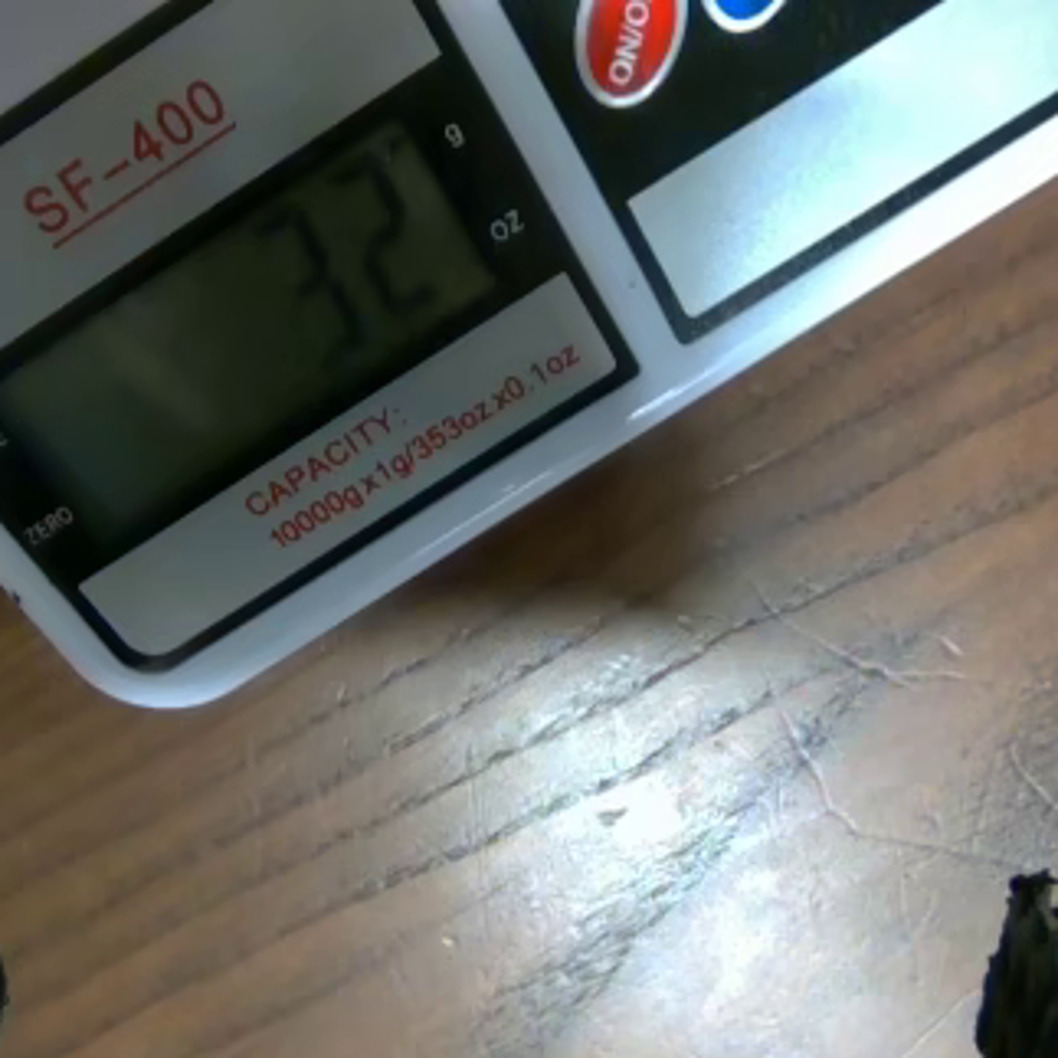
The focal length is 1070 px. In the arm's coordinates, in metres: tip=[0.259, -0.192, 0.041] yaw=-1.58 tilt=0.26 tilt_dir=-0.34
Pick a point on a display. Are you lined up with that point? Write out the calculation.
Display: at (257, 332)
Spot straight below the gripper: (460, 755)
Offset right in the picture ≈ -0.023 m
Offset up in the picture ≈ 0.056 m
Picture right, in the arm's axes = (cos(yaw), sin(yaw)) = (cos(-1.58), sin(-1.58)) = (-0.009, -1.000)
Picture up, in the arm's axes = (-sin(yaw), cos(yaw)) = (1.000, -0.009)
Move = offset right × picture right + offset up × picture up = -0.023 × (-0.009, -1.000) + 0.056 × (1.000, -0.009) = (0.056, 0.022) m
Target = tip + move = (0.259, -0.192) + (0.056, 0.022) = (0.315, -0.170) m
Distance to move = √(0.056² + 0.022²) = 0.060 m
Lined up (within 0.02 m)? 0.060 ≥ 0.02, so no
